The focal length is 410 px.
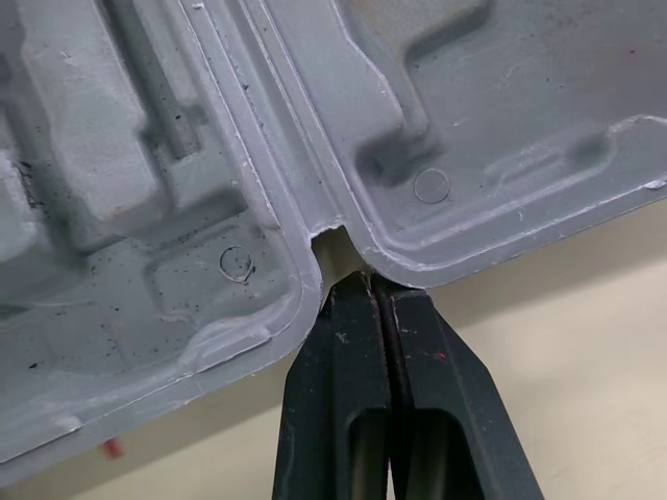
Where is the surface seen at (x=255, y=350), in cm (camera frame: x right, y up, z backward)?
(-1.6, -2.0, -8.1)

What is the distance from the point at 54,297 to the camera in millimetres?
105

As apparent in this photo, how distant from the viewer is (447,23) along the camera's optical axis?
9.3cm

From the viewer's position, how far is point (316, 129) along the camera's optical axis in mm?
83

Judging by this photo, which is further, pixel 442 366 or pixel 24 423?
pixel 24 423

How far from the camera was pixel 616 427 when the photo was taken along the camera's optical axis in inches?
3.82

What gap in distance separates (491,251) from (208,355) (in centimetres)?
6.0

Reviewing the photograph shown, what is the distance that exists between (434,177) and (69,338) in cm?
10.2

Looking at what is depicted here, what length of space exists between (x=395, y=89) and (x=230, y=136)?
0.040 metres

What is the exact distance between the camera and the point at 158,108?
9.2 centimetres

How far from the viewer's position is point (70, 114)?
0.090 metres

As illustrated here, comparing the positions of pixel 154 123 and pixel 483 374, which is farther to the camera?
pixel 154 123

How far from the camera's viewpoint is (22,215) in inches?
3.53

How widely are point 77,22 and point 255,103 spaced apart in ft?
0.154

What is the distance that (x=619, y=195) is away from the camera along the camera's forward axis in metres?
0.076

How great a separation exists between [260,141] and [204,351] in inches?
1.77

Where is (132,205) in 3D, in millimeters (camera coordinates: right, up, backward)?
(-44, 10, -88)

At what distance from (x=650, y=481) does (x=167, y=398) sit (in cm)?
11.3

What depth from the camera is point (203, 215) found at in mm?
96

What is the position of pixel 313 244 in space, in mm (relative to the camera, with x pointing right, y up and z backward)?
(-5, 1, -97)

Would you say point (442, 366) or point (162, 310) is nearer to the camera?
point (442, 366)
